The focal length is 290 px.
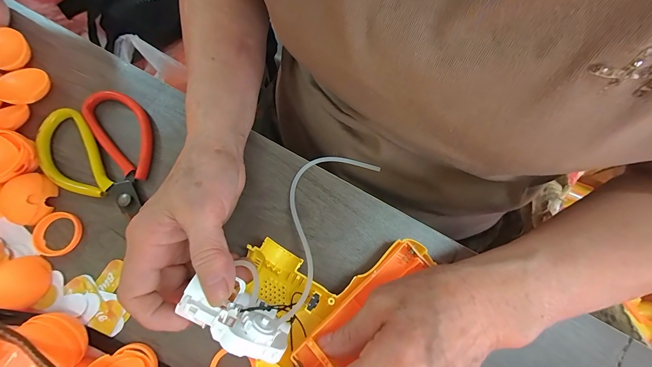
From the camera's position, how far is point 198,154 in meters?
0.182

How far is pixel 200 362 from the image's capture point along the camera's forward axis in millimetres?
213

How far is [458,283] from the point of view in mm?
163

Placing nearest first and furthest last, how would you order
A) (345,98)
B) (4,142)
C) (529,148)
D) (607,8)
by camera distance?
(607,8)
(529,148)
(345,98)
(4,142)

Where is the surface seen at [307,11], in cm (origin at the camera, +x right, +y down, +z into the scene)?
(-1.0, -9.9, 16.5)

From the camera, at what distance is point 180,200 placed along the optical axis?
169 mm

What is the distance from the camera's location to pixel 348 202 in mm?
245

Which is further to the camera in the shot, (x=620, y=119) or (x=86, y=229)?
(x=86, y=229)

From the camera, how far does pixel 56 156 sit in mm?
252

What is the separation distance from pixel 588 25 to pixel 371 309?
0.554 ft

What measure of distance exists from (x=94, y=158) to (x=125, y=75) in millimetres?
86

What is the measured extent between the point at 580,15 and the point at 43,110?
1.265 ft

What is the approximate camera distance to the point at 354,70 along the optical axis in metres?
0.170

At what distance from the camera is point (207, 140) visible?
0.191 m

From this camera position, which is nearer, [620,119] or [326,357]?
[620,119]

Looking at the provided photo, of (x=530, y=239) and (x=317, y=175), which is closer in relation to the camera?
(x=530, y=239)

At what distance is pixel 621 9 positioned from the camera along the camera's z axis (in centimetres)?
10.5

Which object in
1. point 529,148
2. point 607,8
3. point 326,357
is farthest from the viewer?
point 326,357

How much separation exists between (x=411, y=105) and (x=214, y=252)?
0.143 metres

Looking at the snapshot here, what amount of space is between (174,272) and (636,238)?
29.0 centimetres

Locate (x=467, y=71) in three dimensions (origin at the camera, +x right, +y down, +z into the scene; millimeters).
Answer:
(70, -55, 141)

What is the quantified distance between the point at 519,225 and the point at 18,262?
1.720 ft

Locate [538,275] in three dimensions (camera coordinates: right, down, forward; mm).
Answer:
(124, 54, 167)
